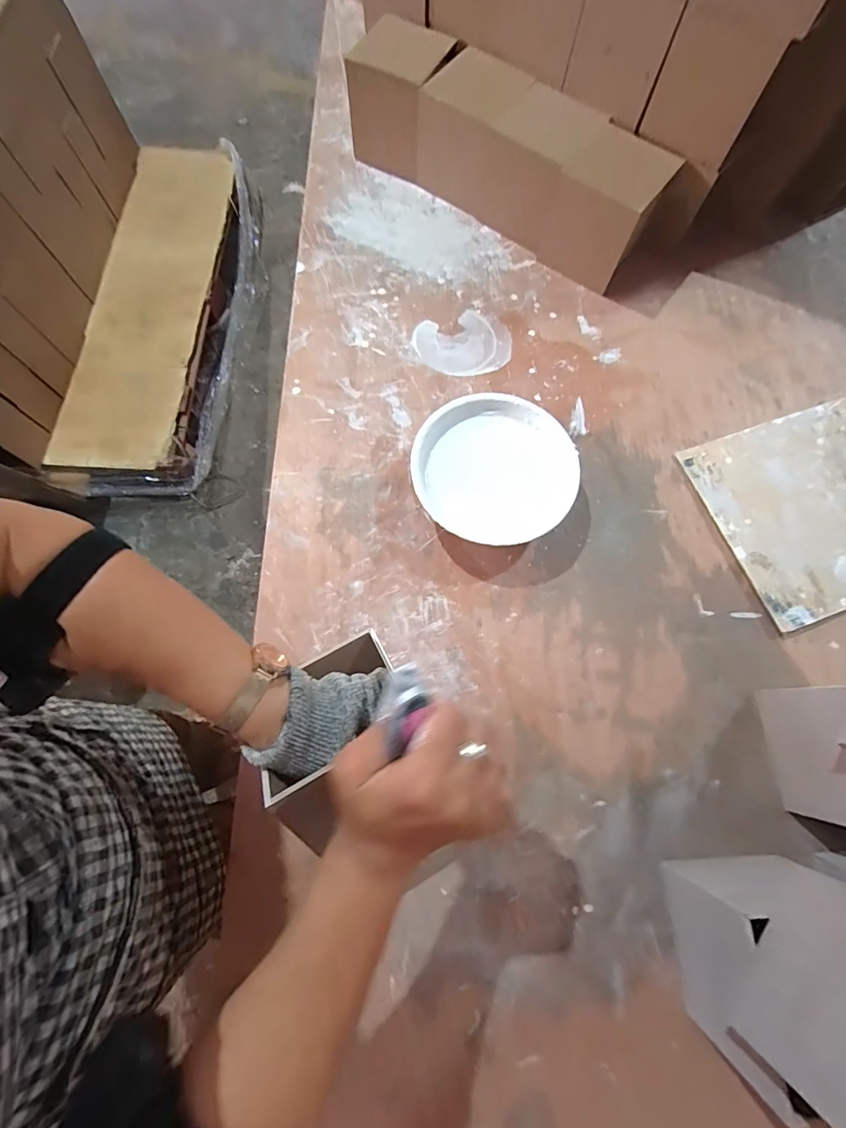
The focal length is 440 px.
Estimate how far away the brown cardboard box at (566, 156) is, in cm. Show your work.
Endpoints: (419, 100), (643, 228)
True span ≈ 34.5 cm
Apparent span = √((643 − 419)² + (228 − 100)²) = 258 px
Depth = focal length × true span ÷ apparent span = 440 × 34.5 ÷ 258 = 58.8 cm
